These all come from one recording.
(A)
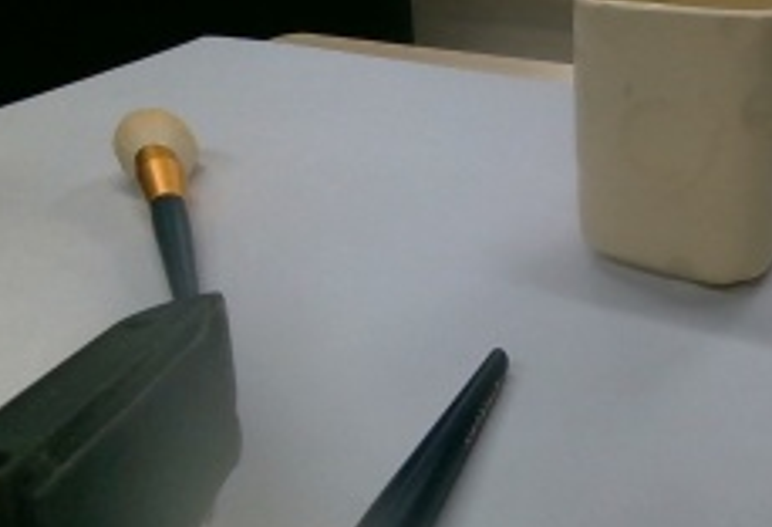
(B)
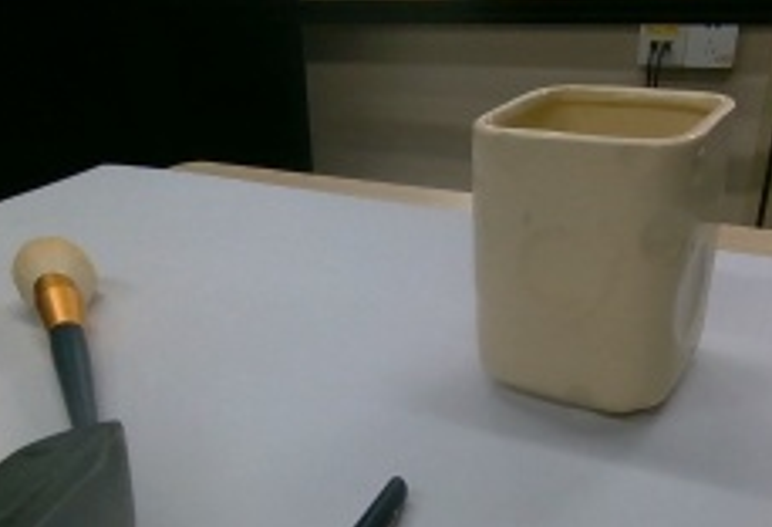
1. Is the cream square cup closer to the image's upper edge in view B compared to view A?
No
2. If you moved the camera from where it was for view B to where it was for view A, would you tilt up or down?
Down
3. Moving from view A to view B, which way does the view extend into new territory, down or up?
Up
